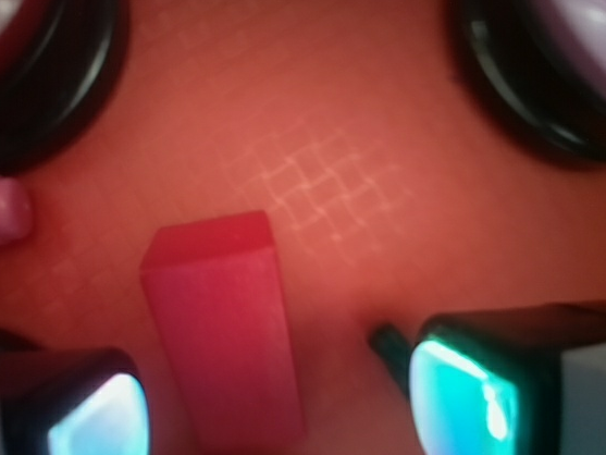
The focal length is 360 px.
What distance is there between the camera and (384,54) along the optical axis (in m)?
0.104

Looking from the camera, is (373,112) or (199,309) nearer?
(199,309)

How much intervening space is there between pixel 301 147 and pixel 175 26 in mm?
49

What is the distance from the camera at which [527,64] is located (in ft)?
0.298

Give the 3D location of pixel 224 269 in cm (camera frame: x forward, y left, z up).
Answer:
(7.3, 1.6, -0.9)

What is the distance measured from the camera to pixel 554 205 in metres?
0.108

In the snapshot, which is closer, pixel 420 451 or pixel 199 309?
pixel 199 309

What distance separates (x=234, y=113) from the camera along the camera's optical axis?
98mm

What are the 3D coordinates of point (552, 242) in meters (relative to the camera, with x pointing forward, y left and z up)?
(0.108, -0.075, -0.004)

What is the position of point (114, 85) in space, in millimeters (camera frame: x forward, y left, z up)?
(94, 51, 39)

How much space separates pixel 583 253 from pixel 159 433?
136mm

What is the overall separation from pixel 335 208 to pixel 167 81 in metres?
0.058

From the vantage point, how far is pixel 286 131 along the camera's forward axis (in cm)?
9.9

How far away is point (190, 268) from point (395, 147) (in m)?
0.065

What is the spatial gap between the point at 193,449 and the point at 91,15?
115 millimetres

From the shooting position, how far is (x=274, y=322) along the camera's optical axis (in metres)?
0.077

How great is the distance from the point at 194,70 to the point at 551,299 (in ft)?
0.405

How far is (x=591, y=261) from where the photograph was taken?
10.9cm

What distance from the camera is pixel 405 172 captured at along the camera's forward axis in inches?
4.04

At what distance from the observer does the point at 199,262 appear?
0.236 feet

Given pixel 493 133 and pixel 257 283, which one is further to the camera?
pixel 493 133
